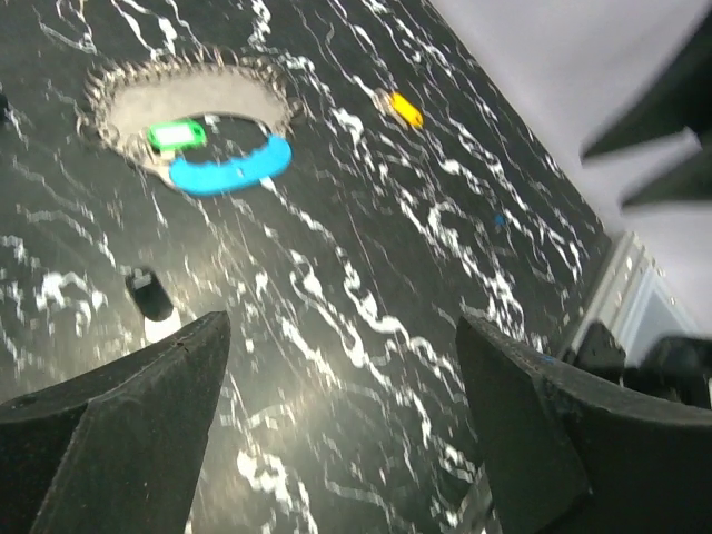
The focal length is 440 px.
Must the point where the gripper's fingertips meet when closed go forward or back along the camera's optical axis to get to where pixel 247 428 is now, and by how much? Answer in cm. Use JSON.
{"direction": "forward", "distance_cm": 19.3}

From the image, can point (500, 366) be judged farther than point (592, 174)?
No

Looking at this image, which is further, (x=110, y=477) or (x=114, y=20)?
(x=114, y=20)

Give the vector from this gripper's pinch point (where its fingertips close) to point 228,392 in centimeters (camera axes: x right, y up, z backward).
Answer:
(-9.2, -7.8, -19.4)

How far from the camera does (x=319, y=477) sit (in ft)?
1.178

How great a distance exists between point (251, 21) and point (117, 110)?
178 millimetres

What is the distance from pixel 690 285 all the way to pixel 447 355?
493mm

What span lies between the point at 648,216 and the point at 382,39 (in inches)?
18.44

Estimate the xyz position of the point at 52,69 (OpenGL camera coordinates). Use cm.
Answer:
(-23.5, 16.0, -34.3)

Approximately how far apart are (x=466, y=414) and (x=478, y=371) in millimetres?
349

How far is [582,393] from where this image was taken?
8.0cm

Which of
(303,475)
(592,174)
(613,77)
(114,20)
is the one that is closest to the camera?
(303,475)

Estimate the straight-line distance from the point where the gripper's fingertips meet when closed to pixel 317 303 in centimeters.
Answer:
25.1

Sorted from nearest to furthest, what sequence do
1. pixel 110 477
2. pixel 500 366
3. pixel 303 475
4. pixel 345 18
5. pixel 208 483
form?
pixel 110 477, pixel 500 366, pixel 208 483, pixel 303 475, pixel 345 18

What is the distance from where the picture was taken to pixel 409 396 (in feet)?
1.376

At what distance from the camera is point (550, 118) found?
62.3 cm

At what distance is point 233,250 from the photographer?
1.226ft

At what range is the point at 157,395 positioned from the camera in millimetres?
95

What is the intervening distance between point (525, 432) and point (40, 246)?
0.340 meters

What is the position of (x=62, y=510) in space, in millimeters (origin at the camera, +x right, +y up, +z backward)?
(-44, -37, -66)

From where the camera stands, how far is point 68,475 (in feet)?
0.211

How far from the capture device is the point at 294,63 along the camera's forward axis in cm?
45.7

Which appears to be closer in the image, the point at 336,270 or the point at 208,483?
the point at 208,483

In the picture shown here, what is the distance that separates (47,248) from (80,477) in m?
0.303

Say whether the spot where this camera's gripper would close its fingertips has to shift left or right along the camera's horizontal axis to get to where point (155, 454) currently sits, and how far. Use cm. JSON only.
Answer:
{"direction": "left", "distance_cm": 4.0}

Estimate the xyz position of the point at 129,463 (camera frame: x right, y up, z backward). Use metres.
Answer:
(-0.042, -0.037, -0.083)

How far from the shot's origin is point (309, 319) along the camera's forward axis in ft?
1.283
